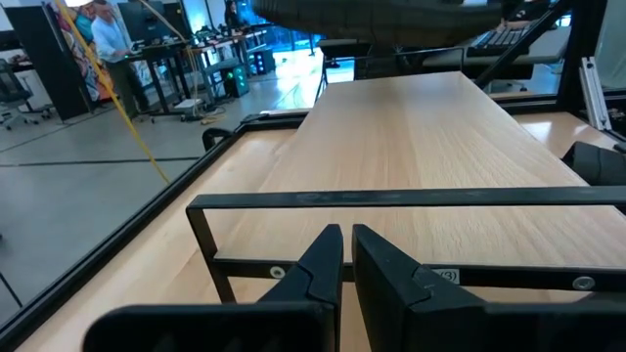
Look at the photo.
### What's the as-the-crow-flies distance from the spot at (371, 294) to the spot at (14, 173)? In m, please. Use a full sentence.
The 3D distance between the spot at (371, 294) and the spot at (14, 173) comes to 4.600 metres.

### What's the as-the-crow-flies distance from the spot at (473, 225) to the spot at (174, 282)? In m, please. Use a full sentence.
The 3D distance between the spot at (473, 225) and the spot at (174, 282) comes to 0.329 metres.

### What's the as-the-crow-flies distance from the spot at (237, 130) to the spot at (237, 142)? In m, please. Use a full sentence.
The 3D distance between the spot at (237, 130) and the spot at (237, 142) comes to 0.044 metres.

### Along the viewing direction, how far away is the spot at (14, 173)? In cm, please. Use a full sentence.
The camera is separated from the spot at (14, 173) by 335.1 centimetres.

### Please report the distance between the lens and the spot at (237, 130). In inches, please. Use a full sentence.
The spot at (237, 130) has a depth from the camera of 30.6 inches.

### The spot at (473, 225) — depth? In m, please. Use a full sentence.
Measured from the camera, the spot at (473, 225) is 0.150 metres away.

